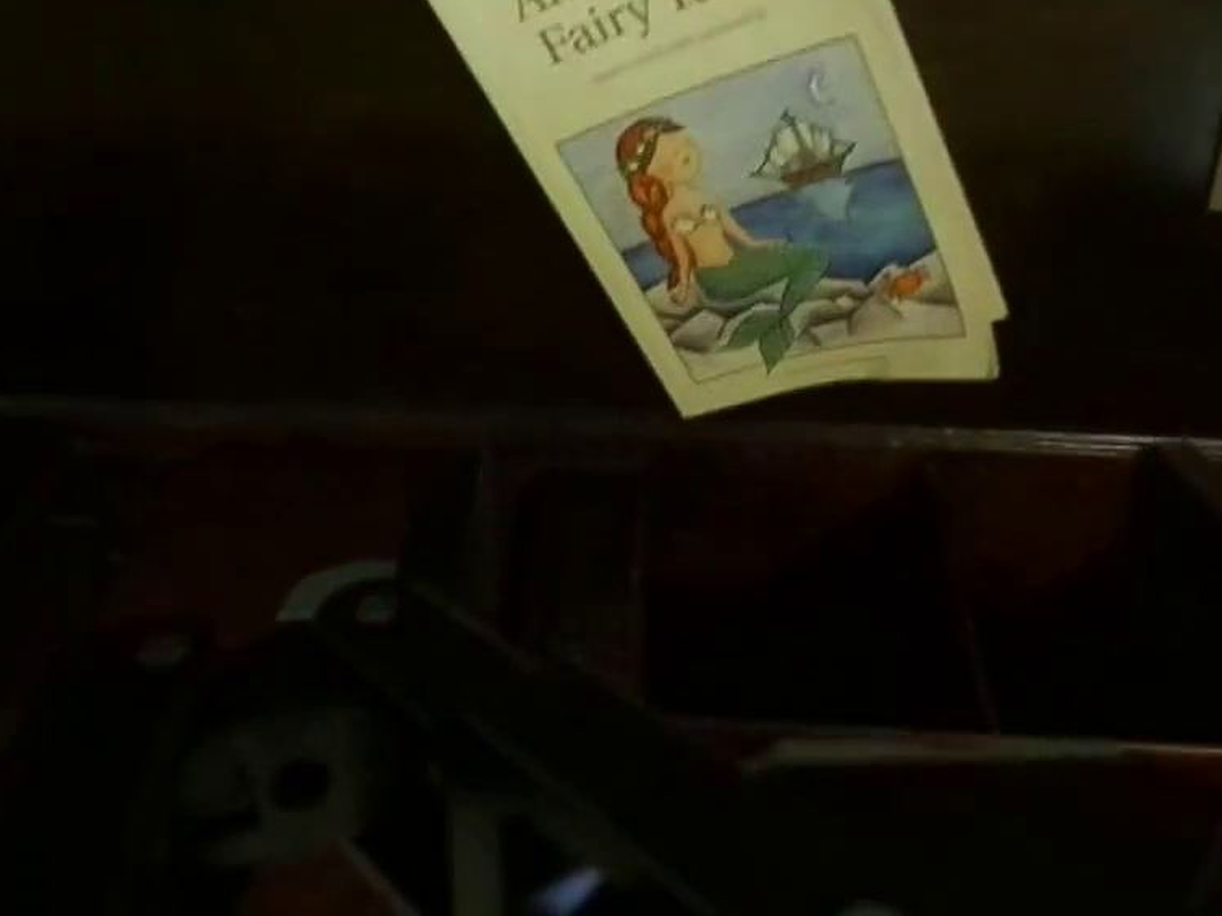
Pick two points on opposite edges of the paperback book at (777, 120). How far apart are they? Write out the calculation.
True size ≈ 12.6 cm
Endpoints: (569, 232), (909, 50)
Apparent size = √((909 − 569)² + (232 − 50)²) = 386 px
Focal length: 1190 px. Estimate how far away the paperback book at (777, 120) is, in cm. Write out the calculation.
Distance from the camera = focal length × true size / apparent size = 1190 × 12.6 / 386 = 38.8 cm
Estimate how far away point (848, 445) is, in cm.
48.1
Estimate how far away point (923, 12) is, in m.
0.379
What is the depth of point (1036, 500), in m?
0.493
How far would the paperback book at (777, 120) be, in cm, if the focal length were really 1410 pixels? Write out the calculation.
Distance from the camera = focal length × true size / apparent size = 1410 × 12.6 / 386 = 46.0 cm
